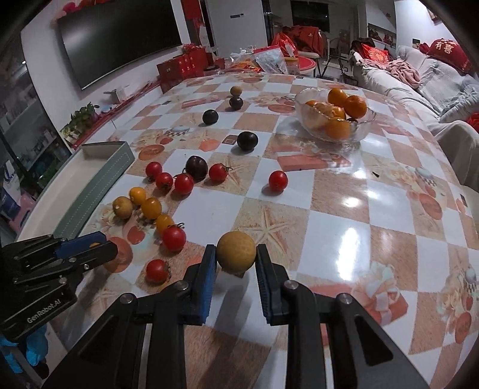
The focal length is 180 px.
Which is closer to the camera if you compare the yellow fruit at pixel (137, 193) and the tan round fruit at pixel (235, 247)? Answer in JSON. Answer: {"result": "tan round fruit"}
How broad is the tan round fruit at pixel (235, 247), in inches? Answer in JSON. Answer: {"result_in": 0.9}
